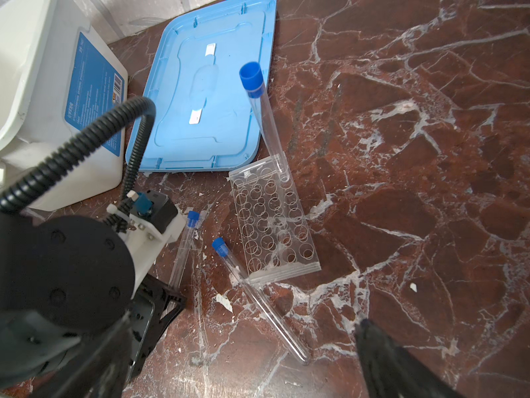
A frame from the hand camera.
### If pixel rows were numbered from the bottom of the photo upward, which of the lid at (x=206, y=87) or the flat tube at (x=261, y=302) would sit on a lower-numbered row?
The flat tube

### Which would a lidar pulse from the camera bounce back from later: the flat tube at (x=261, y=302) or the lid at (x=206, y=87)?
The lid

### Suppose you list the objects from nearest to farthest relative to the camera. Is the lid at (x=206, y=87) listed later than the flat tube at (x=261, y=302)?
Yes

